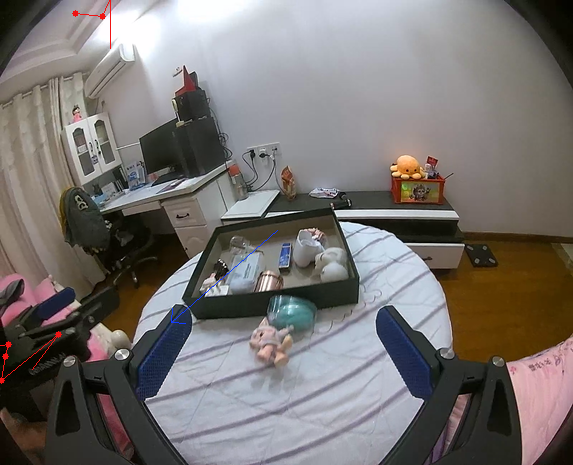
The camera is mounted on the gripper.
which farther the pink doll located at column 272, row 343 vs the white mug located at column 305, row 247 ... The white mug.
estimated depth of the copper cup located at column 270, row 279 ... 0.338m.
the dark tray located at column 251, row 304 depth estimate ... 0.315m.
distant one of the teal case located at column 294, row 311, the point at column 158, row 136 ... The point at column 158, row 136.
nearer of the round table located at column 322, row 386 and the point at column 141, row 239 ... The round table located at column 322, row 386.
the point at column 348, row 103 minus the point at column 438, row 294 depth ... 0.804m.
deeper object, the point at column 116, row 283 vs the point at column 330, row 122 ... The point at column 116, row 283.
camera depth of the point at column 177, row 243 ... 2.145m.
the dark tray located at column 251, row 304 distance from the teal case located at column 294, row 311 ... 0.070m.
